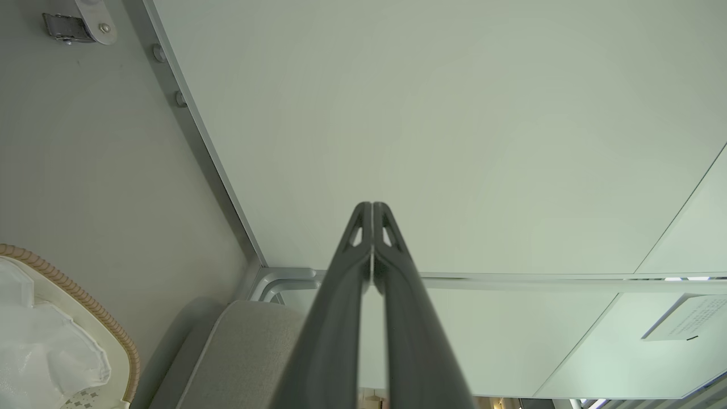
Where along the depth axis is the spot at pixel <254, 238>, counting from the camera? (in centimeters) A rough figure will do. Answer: 82
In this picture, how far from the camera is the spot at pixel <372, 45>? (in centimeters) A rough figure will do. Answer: 48
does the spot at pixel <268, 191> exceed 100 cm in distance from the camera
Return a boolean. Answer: False
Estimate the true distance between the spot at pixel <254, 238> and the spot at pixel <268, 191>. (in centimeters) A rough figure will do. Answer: 20
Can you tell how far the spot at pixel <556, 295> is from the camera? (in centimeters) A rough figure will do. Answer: 80
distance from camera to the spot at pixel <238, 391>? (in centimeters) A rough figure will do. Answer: 50
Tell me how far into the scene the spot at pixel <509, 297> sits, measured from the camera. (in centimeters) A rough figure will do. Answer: 83
